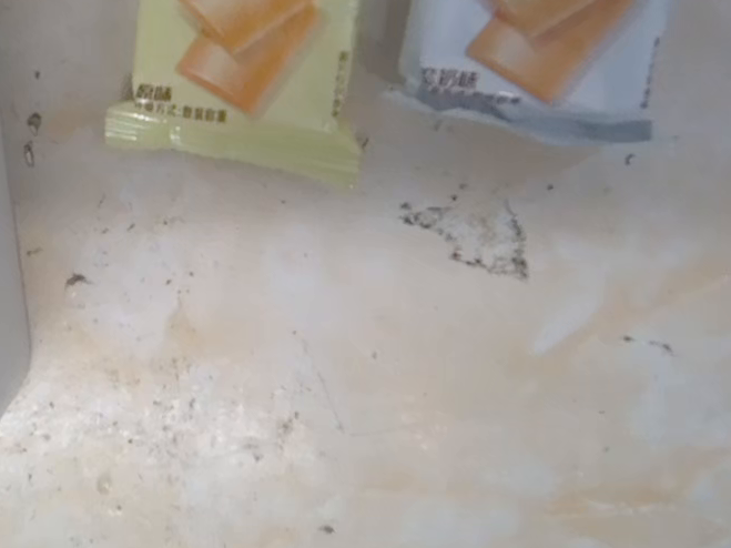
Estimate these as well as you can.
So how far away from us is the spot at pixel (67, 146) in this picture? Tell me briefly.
Roughly 15.9 cm from the viewpoint.

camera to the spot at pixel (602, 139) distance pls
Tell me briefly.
Looks like 16.1 cm.

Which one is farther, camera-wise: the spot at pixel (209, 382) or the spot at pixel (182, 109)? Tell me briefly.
Probably the spot at pixel (209, 382).

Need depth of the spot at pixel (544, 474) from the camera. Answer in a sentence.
The depth is 19.8 cm.

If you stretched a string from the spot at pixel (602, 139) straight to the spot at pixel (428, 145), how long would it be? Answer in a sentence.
It's about 3.3 cm.

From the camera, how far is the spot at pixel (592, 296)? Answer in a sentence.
The depth is 18.8 cm.

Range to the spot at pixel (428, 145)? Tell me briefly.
17.2 cm or so.

